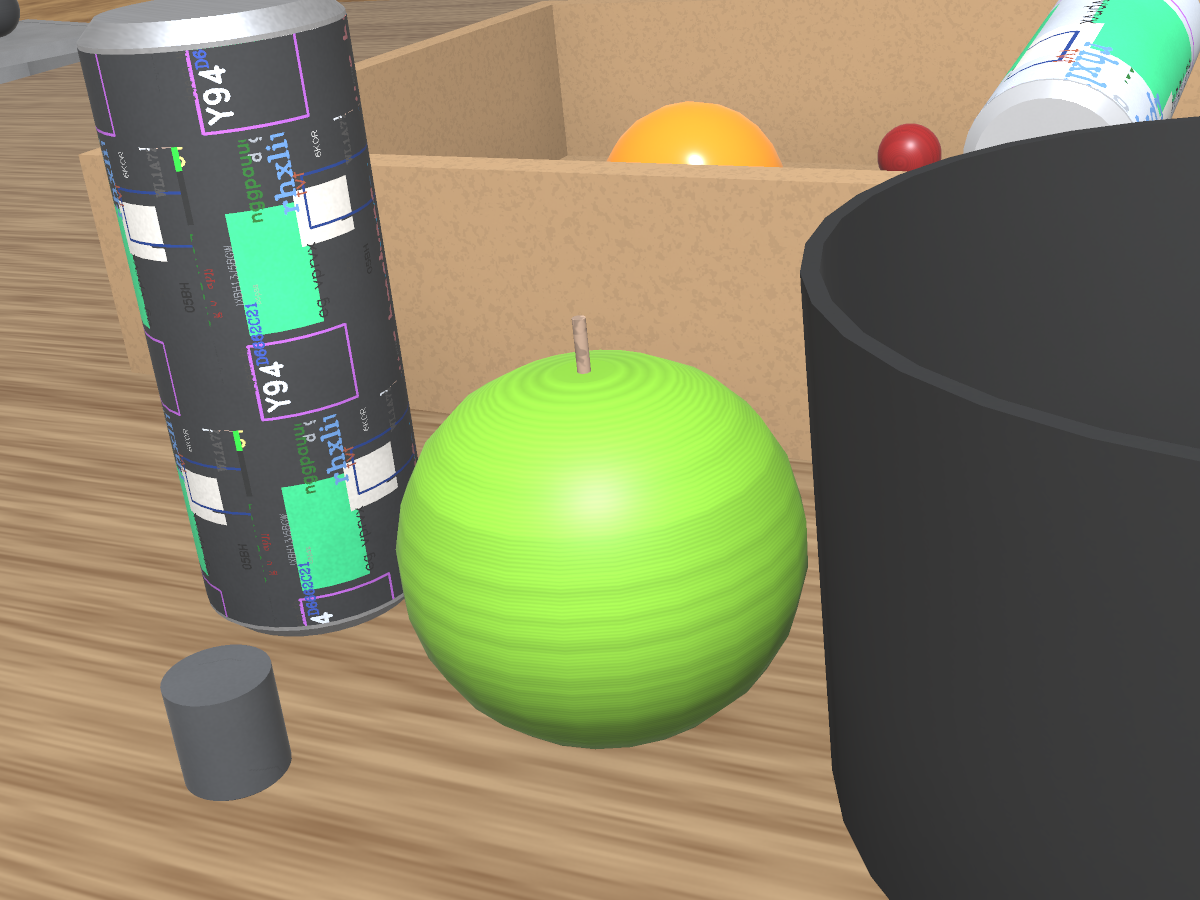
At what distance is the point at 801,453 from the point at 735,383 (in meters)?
0.025

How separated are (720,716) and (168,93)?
0.518ft

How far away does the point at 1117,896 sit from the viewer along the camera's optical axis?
185mm

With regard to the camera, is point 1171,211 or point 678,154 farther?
point 678,154

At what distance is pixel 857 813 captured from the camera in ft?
0.782

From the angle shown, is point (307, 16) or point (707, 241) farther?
point (707, 241)

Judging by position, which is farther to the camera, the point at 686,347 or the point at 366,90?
the point at 366,90

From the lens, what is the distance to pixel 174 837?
263mm

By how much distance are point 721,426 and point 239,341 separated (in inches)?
4.03

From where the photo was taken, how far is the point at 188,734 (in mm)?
265

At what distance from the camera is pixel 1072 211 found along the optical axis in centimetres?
29.2

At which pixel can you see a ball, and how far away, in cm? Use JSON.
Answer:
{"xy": [908, 148], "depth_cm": 58.5}

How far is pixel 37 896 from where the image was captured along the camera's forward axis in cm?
25.1

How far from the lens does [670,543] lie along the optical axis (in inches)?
9.34

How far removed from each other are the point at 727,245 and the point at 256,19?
139 mm

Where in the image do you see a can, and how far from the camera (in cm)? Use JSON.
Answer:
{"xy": [261, 297], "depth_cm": 28.6}

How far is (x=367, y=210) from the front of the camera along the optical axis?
0.981ft

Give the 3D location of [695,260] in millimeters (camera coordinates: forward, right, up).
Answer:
(372, 25, 49)

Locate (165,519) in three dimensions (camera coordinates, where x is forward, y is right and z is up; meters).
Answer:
(0.384, -0.116, -0.019)
